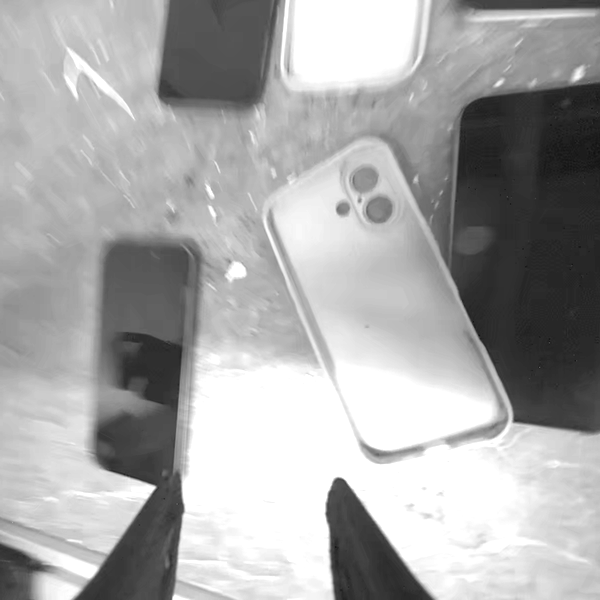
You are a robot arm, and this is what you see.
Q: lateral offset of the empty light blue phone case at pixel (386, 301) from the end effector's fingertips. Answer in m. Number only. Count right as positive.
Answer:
0.074
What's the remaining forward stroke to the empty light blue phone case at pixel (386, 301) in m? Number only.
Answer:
0.100
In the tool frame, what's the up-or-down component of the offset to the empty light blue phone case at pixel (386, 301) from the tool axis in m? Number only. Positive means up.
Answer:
0.005
